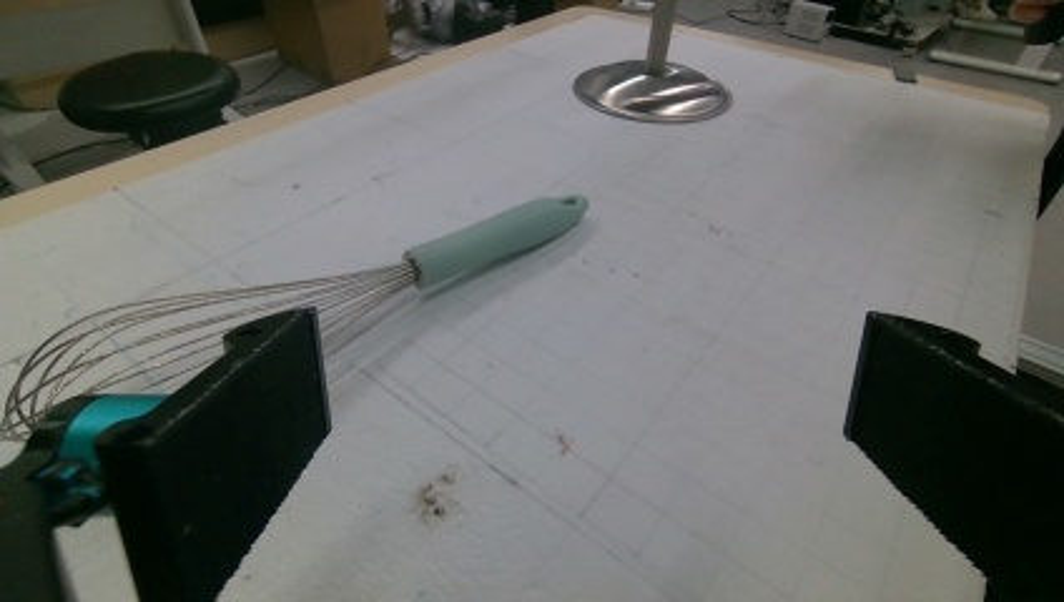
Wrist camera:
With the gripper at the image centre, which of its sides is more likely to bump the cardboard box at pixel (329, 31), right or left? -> left
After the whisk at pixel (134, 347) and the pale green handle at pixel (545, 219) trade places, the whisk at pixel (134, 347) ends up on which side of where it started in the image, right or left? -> right
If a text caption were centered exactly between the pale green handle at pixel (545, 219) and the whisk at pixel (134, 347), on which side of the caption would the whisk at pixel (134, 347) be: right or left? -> left
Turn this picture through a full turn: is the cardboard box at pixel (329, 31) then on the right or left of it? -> left
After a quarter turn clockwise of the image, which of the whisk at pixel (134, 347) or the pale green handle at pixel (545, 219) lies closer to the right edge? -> the pale green handle
